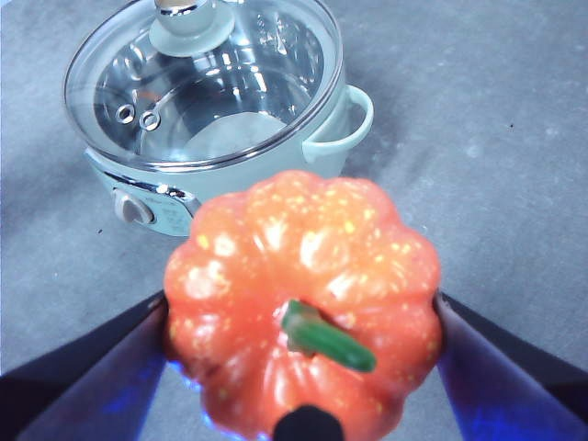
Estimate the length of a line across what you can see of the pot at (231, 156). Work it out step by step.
Actual size ~ 22.0 cm
Opposite edges: (87, 145), (342, 45)
Size in pixels = sqrt((342 - 87)**2 + (145 - 45)**2) = 274 px
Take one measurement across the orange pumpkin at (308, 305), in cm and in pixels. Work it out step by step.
Actual size ~ 6.5 cm
Opposite edges: (169, 303), (432, 307)
Size in pixels = sqrt((432 - 169)**2 + (307 - 303)**2) = 263 px
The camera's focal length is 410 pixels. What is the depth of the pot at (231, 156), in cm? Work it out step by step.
Depth = focal length * actual size / size in pixels = 410 * 22.0 / 274 = 32.9 cm
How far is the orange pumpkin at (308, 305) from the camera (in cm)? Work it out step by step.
Depth = focal length * actual size / size in pixels = 410 * 6.5 / 263 = 10.1 cm
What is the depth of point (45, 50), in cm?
62.2
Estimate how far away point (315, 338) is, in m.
0.088
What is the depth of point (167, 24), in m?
0.312
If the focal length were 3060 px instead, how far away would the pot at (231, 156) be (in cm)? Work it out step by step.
Depth = focal length * actual size / size in pixels = 3060 * 22.0 / 274 = 245.7 cm
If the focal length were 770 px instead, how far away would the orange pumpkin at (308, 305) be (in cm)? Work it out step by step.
Depth = focal length * actual size / size in pixels = 770 * 6.5 / 263 = 19.0 cm
